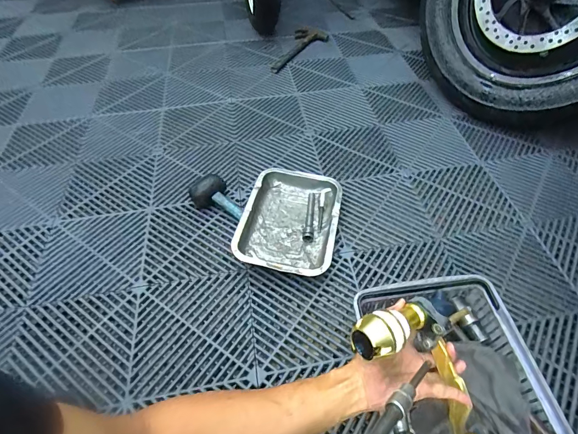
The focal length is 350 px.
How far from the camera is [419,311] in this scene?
0.443 meters

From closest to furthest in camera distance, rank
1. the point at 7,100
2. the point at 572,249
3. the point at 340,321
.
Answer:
the point at 340,321, the point at 572,249, the point at 7,100

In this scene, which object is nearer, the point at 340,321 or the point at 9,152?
the point at 340,321

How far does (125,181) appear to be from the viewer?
0.861 metres

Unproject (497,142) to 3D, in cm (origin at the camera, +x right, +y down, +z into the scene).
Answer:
(54.9, -19.6, 89.4)

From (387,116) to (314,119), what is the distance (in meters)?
0.209

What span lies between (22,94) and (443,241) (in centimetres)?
128.3

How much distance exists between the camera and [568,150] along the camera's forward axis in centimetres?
85.7

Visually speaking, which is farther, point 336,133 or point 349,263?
point 336,133

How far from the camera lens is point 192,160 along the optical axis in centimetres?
89.8

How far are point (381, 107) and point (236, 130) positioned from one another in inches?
16.70

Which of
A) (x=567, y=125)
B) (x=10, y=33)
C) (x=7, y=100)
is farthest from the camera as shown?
(x=10, y=33)

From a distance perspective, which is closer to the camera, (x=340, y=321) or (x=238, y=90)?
(x=340, y=321)

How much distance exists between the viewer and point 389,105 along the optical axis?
101.6cm

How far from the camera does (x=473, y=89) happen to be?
0.889 metres

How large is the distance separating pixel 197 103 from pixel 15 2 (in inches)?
51.62

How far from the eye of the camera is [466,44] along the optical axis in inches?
36.15

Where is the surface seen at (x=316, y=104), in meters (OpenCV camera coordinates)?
(0.085, -0.336, 1.047)

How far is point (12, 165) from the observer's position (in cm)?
92.8

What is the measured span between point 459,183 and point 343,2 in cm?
128.0

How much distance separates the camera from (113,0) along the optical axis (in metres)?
1.510

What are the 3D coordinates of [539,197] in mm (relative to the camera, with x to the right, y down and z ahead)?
(565, -44, 760)

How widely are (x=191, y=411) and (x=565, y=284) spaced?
0.677 metres
